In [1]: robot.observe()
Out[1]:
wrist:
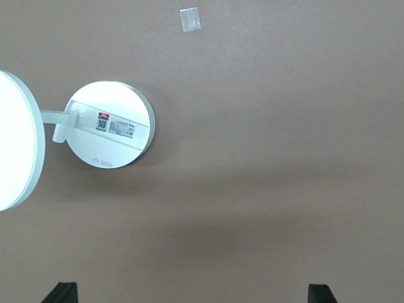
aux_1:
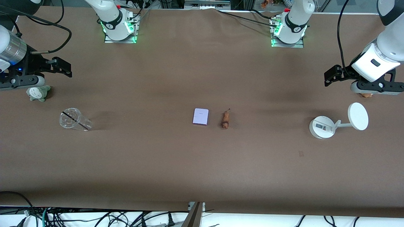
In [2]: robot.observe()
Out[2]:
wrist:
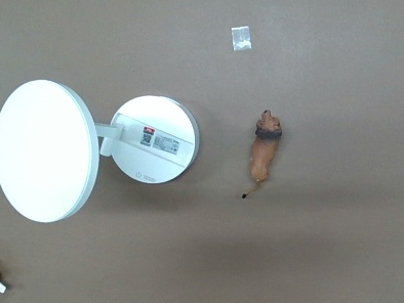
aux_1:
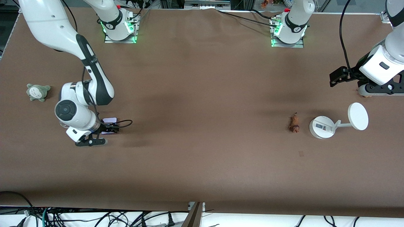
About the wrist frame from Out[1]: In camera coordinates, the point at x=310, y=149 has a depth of 0.54 meters.
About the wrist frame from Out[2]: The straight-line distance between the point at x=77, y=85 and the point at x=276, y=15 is 0.29 meters.
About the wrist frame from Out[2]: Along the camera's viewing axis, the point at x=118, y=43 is 0.56 meters out.
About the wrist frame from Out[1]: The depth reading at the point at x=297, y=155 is 0.54 meters.
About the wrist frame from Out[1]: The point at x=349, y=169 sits 0.54 meters from the camera.
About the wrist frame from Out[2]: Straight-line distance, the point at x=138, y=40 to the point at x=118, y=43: 0.03 meters.
